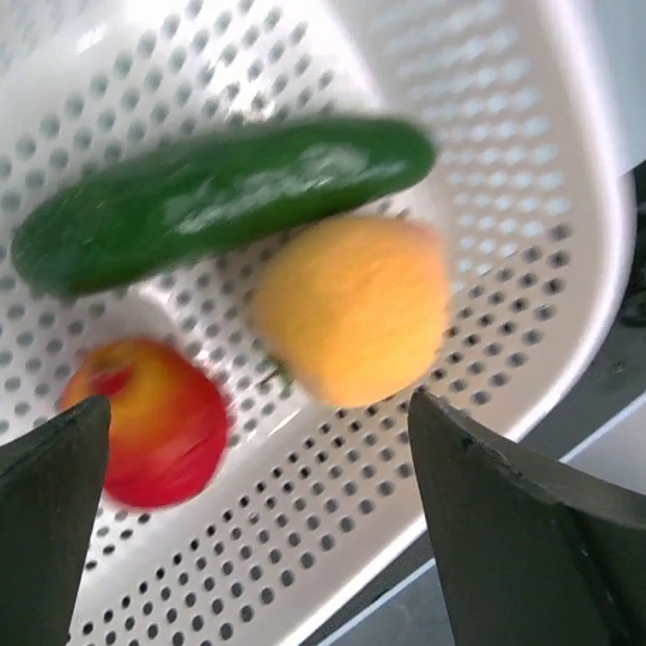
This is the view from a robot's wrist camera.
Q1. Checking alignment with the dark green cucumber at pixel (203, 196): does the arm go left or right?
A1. Left.

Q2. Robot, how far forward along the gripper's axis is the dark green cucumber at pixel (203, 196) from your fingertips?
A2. Roughly 2.8 inches.

